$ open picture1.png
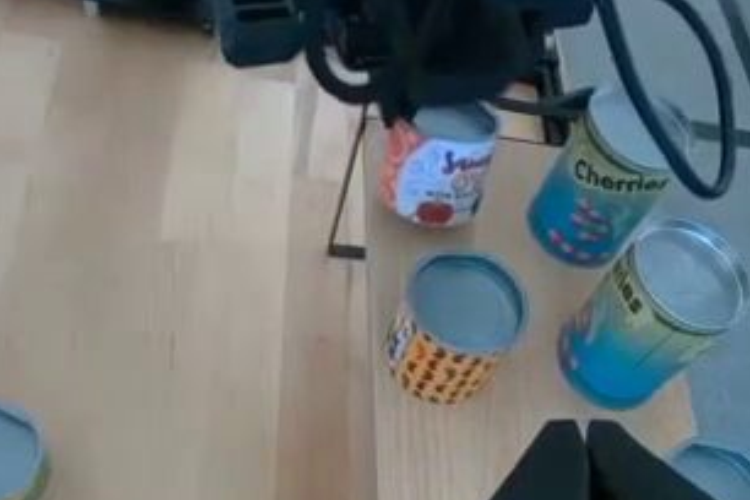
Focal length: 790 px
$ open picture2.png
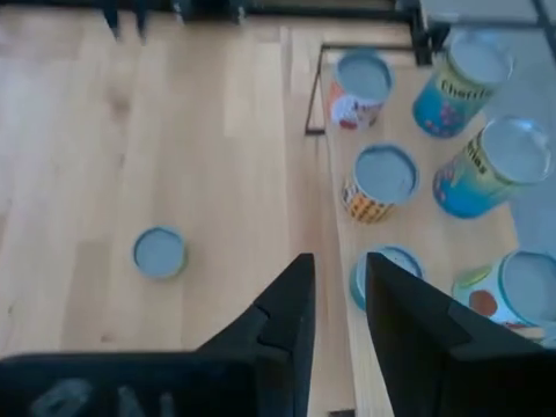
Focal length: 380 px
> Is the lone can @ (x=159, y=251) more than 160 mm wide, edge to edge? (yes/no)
no
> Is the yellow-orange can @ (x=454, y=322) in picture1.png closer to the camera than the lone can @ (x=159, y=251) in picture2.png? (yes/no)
yes
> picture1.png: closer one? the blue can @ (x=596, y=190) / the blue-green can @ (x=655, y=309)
blue-green can
